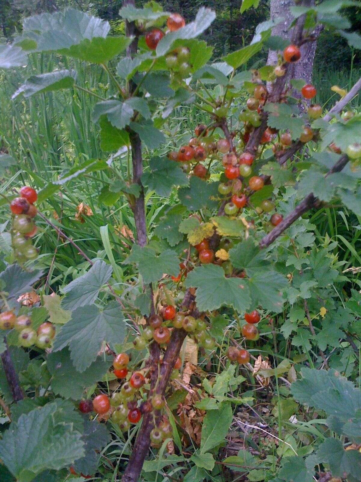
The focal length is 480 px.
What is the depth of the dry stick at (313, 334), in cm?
46.8
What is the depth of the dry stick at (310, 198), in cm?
25.9
